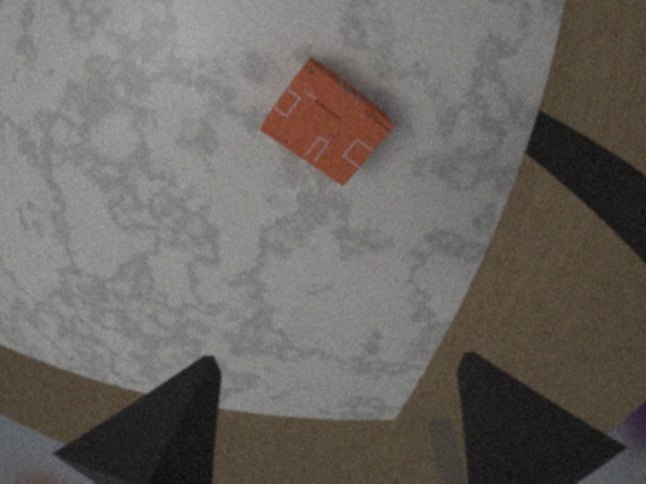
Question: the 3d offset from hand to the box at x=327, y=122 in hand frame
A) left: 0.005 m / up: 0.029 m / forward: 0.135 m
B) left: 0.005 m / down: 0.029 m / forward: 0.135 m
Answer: A

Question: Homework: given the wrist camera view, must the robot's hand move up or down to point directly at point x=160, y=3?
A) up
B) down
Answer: A

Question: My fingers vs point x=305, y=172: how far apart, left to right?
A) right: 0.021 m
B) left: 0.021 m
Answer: B

